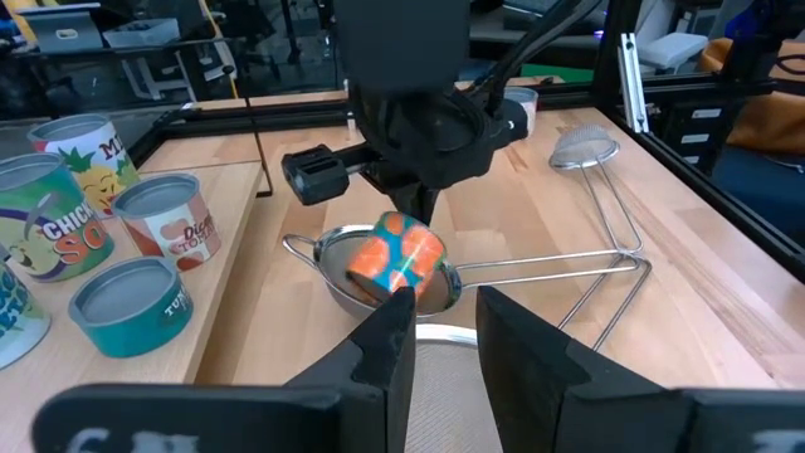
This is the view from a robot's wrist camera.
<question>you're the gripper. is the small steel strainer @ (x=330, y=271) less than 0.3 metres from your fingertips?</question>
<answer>Yes</answer>
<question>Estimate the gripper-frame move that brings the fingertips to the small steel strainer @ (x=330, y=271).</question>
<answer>Left 0.067 metres, down 0.074 metres, forward 0.174 metres</answer>
